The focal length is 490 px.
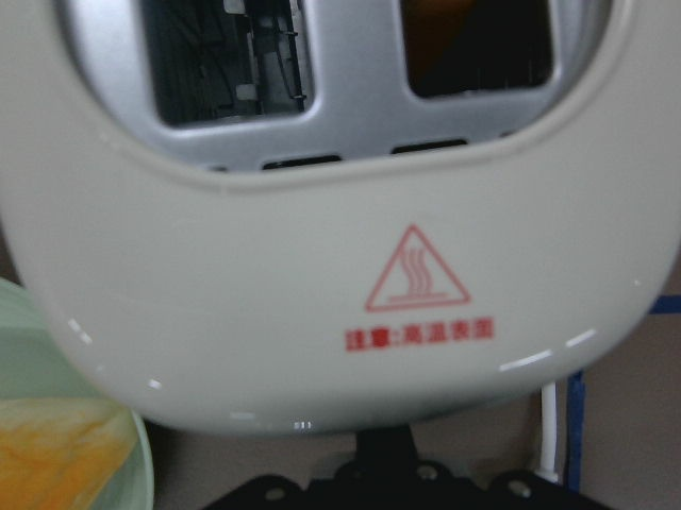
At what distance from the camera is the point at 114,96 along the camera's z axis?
8.2 cm

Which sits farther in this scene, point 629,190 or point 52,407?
point 52,407

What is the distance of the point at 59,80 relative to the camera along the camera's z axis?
78 millimetres

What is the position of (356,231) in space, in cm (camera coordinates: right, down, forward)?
(0.2, -0.3, 8.1)

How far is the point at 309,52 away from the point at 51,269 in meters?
0.057

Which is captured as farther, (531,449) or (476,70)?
(531,449)

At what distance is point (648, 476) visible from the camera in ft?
0.877

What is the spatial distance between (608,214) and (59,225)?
0.092m

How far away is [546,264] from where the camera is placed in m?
0.084

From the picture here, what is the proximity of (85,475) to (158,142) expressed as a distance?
181 millimetres

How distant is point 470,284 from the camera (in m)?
0.083

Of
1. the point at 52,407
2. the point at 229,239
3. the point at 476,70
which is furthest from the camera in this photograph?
the point at 52,407

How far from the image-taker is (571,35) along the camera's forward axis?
0.084m

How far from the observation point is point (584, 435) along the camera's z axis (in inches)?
10.30

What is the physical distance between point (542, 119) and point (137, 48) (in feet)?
0.227

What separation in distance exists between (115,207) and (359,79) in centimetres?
4.6

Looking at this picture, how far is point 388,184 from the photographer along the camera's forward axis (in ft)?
0.267

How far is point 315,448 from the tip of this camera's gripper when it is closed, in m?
0.101

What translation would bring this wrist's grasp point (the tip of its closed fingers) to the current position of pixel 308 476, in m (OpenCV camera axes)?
(-0.031, 0.054, 0.089)

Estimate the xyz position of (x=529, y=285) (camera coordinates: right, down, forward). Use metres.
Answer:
(0.031, 0.006, 0.084)

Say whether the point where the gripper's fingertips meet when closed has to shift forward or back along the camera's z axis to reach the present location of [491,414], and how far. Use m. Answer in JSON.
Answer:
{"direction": "forward", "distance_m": 0.095}

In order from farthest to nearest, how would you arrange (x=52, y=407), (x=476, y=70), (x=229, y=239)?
1. (x=52, y=407)
2. (x=476, y=70)
3. (x=229, y=239)

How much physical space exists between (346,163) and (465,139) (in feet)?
0.071

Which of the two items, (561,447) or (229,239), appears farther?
(561,447)

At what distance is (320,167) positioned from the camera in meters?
0.082

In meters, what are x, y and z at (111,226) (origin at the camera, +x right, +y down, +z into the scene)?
(-0.039, -0.004, 0.080)

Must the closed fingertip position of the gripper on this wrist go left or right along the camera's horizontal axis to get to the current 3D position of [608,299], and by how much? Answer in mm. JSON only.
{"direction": "right", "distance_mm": 35}
